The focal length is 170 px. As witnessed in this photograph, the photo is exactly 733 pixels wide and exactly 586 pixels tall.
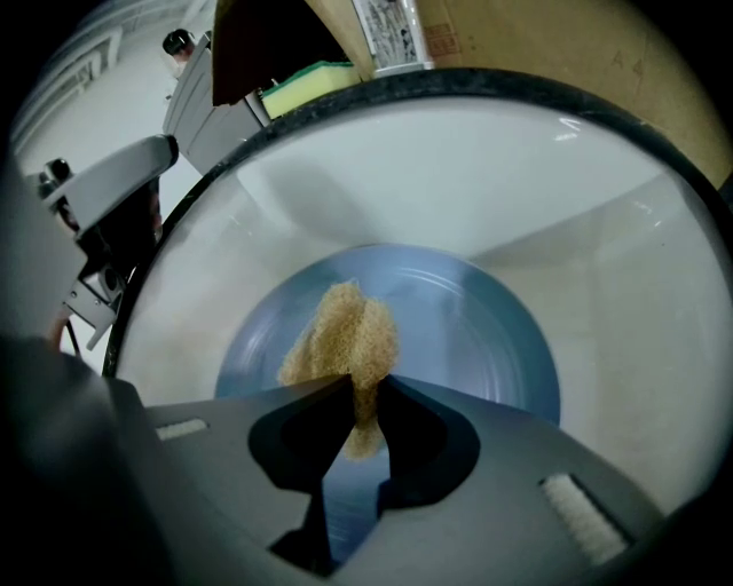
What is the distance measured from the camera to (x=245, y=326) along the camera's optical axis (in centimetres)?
15.4

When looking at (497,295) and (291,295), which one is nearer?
(497,295)

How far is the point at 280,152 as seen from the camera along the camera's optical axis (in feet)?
0.418

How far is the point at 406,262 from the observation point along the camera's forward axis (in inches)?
6.45

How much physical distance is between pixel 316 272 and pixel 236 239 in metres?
0.116

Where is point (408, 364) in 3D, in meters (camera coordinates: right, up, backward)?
(0.034, -0.064, -0.140)

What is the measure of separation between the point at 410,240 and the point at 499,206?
82 millimetres

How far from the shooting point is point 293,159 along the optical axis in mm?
130

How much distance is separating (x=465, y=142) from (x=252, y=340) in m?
0.237

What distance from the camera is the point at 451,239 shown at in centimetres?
13.8

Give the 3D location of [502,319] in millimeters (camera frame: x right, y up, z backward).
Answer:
(102, -23, -113)

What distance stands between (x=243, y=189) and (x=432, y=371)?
0.295 metres

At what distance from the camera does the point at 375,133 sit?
0.305 ft

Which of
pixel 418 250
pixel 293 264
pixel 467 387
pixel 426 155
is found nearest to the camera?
pixel 426 155

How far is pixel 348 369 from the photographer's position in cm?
10.1

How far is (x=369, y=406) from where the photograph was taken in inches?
3.88

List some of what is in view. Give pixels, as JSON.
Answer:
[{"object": "tan sponge", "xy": [343, 338]}]

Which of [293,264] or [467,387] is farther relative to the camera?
[293,264]
